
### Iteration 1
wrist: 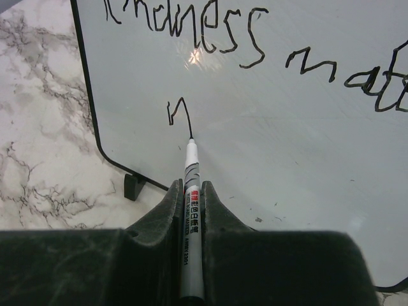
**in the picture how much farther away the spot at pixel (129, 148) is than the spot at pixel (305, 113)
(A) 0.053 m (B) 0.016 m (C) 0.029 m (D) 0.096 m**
(D)

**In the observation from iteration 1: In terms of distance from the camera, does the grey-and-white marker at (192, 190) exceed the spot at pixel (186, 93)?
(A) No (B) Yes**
(A)

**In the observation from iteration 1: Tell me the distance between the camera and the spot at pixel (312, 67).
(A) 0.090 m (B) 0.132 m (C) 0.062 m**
(B)


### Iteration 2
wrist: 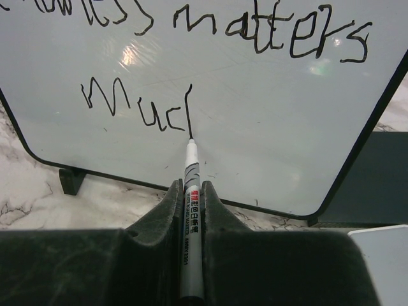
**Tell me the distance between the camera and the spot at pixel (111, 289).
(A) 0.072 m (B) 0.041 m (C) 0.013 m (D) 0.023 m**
(B)

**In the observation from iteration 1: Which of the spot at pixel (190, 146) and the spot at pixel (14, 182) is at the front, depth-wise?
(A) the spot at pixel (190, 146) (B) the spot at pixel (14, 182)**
(A)

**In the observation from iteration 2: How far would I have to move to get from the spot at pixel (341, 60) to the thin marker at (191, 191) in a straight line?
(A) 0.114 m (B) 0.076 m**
(A)

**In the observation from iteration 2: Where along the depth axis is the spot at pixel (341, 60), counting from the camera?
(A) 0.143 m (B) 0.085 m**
(A)

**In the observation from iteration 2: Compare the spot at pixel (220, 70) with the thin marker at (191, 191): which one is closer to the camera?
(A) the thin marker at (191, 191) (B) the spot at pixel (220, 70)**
(A)

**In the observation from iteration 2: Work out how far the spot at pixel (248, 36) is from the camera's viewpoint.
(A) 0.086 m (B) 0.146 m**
(B)

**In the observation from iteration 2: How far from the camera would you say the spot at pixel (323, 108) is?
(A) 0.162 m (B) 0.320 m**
(A)

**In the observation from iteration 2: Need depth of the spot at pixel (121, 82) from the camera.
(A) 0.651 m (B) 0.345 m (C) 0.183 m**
(C)

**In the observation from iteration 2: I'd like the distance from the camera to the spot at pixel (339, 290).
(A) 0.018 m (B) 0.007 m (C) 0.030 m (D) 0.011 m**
(C)

